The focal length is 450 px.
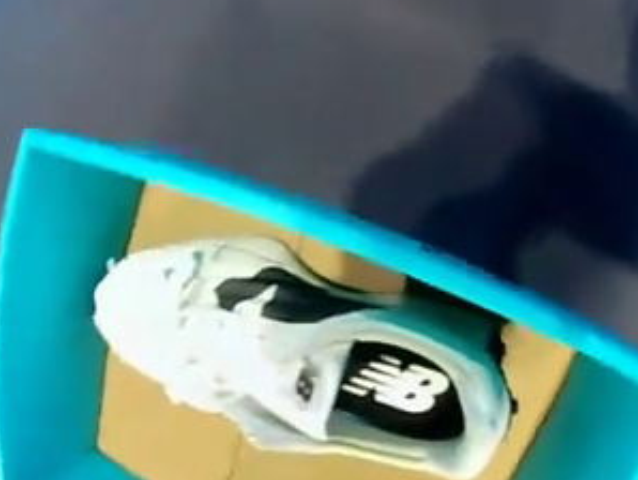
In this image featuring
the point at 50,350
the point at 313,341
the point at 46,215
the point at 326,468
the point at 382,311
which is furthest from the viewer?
the point at 326,468

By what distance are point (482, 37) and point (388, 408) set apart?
0.268 metres

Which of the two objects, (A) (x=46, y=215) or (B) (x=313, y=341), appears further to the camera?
(A) (x=46, y=215)

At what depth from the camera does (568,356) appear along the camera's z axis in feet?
0.903

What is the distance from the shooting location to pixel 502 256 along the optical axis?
0.964ft

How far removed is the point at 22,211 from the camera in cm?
23.5

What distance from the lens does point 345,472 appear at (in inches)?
12.44

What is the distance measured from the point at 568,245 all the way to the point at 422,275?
0.174 m

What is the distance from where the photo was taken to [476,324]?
271 mm

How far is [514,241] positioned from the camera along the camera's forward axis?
0.291 m

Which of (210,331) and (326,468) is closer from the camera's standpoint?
(210,331)

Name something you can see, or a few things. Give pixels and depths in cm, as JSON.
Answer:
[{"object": "shoe", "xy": [324, 373], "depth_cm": 21.2}]

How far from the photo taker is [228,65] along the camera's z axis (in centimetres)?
34.4

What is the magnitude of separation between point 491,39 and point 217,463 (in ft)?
1.308

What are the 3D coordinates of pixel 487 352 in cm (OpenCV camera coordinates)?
(9.3, 6.1, 23.4)

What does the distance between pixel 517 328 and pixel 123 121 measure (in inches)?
14.32

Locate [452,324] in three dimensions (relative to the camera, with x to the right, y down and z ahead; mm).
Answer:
(79, 49, 256)

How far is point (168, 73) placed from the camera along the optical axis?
358 millimetres
